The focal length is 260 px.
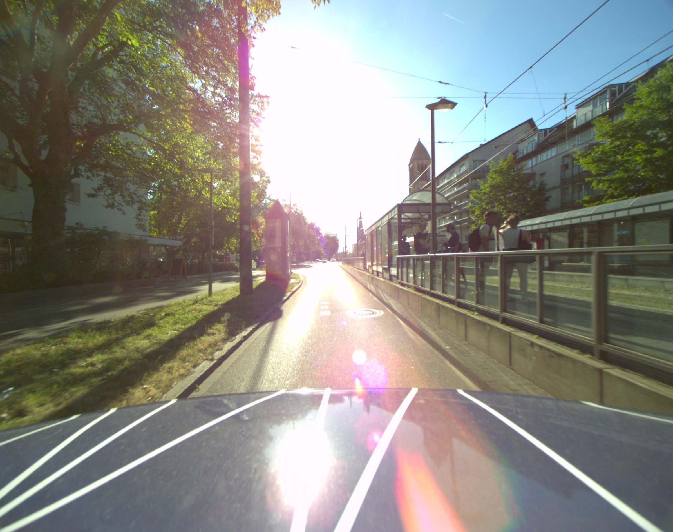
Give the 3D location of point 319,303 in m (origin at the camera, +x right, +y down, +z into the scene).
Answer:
(-0.67, 1.37, 9.46)

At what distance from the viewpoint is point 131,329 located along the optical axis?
5.28 metres

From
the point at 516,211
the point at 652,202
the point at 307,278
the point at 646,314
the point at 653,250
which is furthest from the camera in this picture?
the point at 516,211

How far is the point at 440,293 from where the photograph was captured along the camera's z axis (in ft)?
17.9

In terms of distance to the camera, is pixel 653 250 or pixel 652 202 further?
pixel 653 250

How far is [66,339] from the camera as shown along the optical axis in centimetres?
435

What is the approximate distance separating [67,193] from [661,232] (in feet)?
73.2

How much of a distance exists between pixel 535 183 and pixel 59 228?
151 ft

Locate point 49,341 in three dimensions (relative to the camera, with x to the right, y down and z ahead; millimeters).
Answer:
(-5115, 1342, 4426)

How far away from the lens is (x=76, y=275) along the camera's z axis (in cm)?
850

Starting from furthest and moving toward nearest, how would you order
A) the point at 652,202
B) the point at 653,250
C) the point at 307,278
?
the point at 307,278 > the point at 653,250 > the point at 652,202

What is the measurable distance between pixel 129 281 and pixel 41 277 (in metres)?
3.86

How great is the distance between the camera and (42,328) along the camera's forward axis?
5192 millimetres

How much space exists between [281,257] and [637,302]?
48.2 feet

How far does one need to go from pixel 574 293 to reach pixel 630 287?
2718 mm

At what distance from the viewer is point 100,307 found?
7333mm

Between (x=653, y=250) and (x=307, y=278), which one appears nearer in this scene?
(x=653, y=250)

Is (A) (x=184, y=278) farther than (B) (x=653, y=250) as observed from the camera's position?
Yes

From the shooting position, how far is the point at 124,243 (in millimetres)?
10690

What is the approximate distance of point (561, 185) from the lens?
103ft

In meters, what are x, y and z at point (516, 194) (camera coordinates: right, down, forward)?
(23.21, -9.23, 33.79)

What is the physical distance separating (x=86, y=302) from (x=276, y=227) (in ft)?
31.6

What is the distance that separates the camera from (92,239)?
9555 mm
